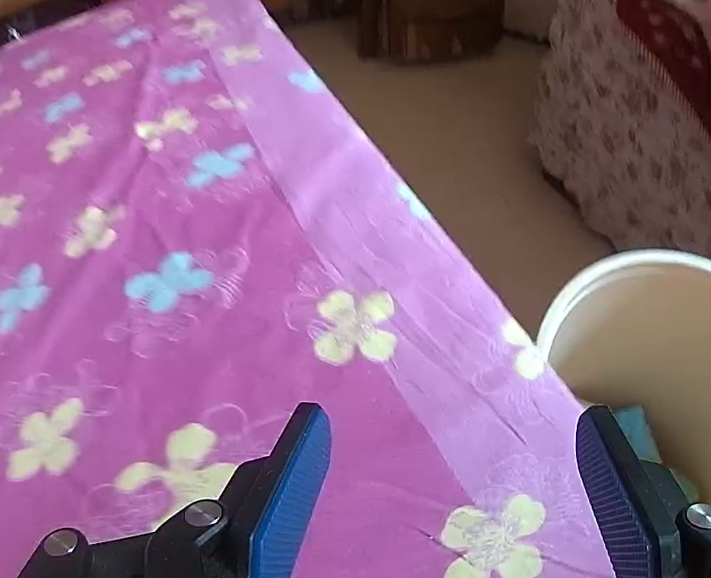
For this image, determine the depth of point <628, 496>. -> Approximately 75 mm
For this image, determine the depth of point <119, 166>. -> Approximately 307 mm
For this image, determine the depth of point <446, 7>. -> Approximately 1232 mm
For this image, determine the depth of point <76, 178>. -> Approximately 302 mm
